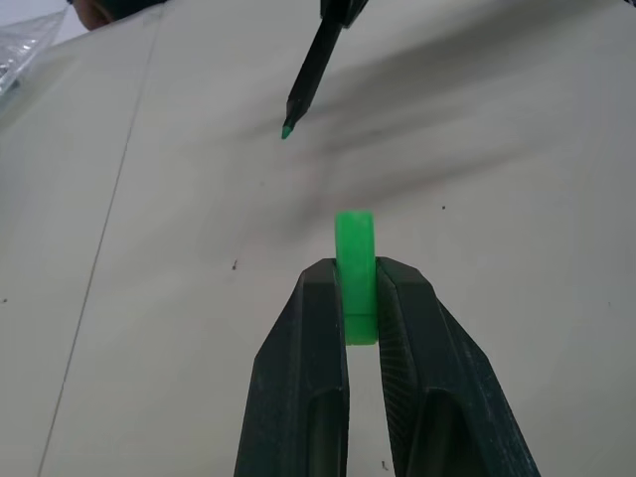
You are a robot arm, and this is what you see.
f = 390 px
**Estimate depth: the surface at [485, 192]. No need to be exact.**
roughly 20 cm

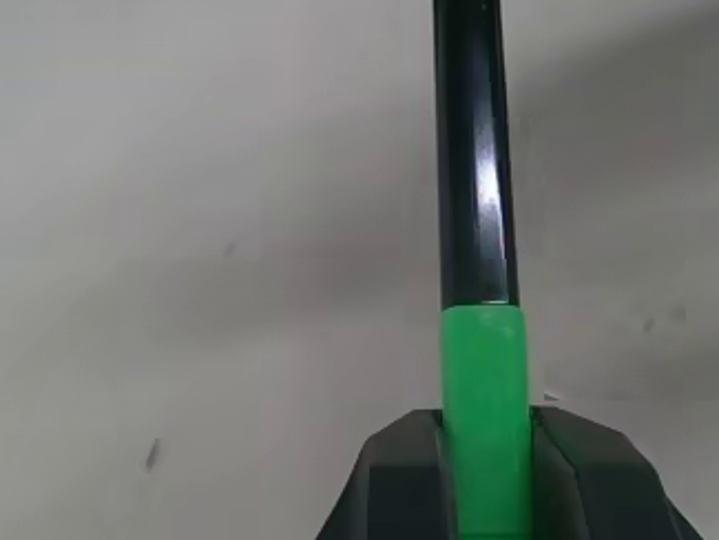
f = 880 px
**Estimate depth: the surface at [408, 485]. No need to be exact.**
roughly 7 cm

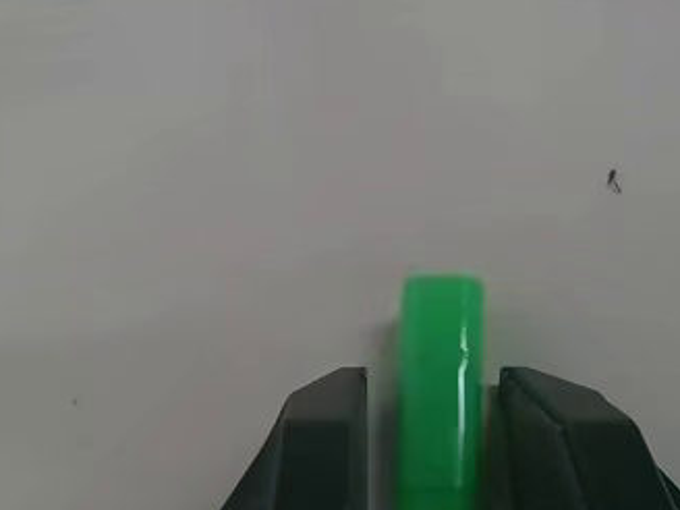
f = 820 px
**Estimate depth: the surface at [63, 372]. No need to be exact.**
roughly 11 cm

